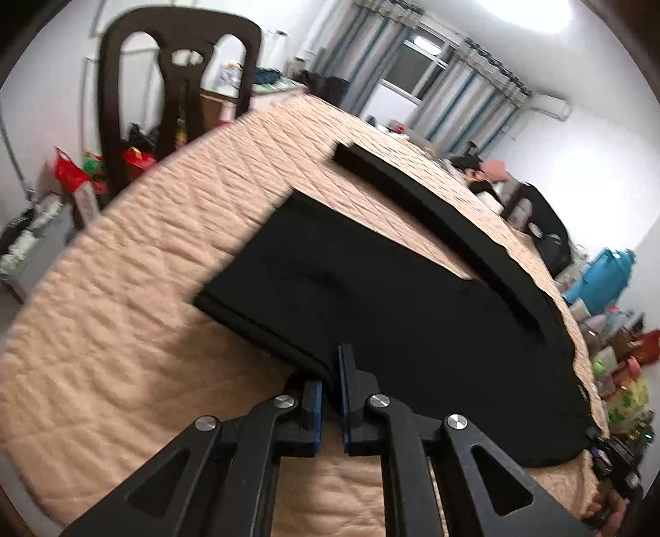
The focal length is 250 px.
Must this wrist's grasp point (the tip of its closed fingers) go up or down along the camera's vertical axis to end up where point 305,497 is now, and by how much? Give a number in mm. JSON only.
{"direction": "down", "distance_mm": 60}

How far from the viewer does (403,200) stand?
0.28m

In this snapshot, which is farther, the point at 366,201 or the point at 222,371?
the point at 366,201

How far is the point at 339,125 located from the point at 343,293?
41.3 cm

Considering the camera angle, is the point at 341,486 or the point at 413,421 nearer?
the point at 413,421

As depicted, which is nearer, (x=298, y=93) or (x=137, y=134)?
(x=137, y=134)

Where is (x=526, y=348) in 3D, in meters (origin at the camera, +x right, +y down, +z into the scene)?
(0.229, 0.074, 0.216)

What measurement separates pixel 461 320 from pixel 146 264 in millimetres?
237

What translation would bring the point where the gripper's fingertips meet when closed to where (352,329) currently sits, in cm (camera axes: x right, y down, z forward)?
(1.6, -0.8, 1.6)

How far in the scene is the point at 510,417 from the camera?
0.503 ft

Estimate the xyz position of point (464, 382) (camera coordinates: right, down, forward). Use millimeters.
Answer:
(104, 74, 161)

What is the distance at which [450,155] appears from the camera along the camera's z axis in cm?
332.2

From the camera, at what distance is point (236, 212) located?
16.9 centimetres

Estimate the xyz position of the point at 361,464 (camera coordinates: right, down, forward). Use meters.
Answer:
(0.018, 0.090, 0.102)

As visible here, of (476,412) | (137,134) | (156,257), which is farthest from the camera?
(137,134)

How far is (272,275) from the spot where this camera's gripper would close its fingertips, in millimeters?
50

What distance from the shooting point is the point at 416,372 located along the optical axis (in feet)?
0.49

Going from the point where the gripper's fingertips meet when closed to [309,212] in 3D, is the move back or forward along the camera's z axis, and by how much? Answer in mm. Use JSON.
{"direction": "forward", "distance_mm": 65}

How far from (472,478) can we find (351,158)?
315mm

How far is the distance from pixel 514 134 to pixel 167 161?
190.34 inches

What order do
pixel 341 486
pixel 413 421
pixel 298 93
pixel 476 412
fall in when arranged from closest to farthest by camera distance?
pixel 413 421
pixel 341 486
pixel 476 412
pixel 298 93

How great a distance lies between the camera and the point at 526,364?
0.659 ft

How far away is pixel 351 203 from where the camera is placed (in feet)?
0.80

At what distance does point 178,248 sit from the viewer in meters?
0.13

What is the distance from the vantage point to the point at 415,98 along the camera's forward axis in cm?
315.2

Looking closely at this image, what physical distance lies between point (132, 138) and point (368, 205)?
1.35 metres

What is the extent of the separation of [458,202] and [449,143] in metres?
4.17
